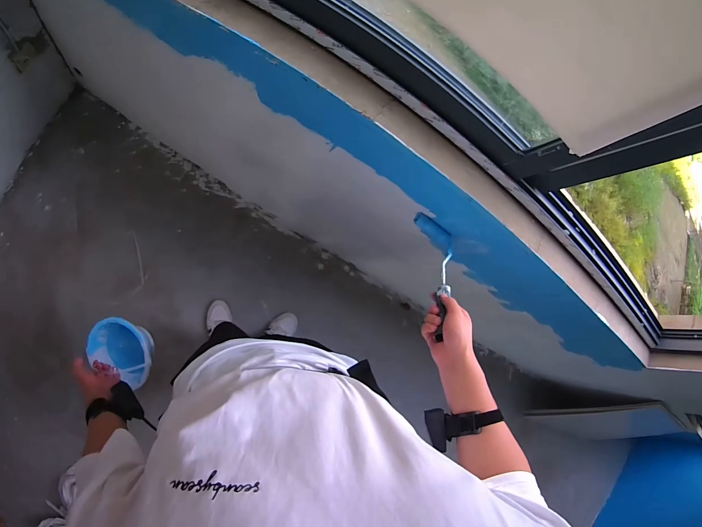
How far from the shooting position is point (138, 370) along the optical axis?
68.7 cm

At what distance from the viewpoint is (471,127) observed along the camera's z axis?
52.0 cm

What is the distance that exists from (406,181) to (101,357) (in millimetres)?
808

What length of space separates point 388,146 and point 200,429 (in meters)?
0.493

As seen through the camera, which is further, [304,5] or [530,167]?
[530,167]

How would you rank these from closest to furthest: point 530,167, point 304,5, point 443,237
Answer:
1. point 304,5
2. point 530,167
3. point 443,237

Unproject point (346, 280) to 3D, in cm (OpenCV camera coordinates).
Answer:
(-2.1, 7.4, 154.9)

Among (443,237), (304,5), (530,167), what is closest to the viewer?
(304,5)

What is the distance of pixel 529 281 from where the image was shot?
0.754m

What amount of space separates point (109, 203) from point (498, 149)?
140.1cm

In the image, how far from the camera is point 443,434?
0.468m

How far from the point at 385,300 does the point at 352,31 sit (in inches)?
49.56

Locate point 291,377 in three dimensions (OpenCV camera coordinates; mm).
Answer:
(-68, 134, 392)

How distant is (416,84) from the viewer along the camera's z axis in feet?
1.590

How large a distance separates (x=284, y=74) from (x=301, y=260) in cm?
104.7

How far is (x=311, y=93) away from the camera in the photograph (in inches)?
20.20

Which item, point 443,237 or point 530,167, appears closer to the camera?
point 530,167

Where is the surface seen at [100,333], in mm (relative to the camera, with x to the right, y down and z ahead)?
(-605, 188, 686)

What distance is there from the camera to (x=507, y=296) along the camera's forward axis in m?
0.915

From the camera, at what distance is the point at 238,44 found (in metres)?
0.461

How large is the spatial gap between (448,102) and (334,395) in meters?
0.452

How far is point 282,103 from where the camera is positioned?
0.587 meters
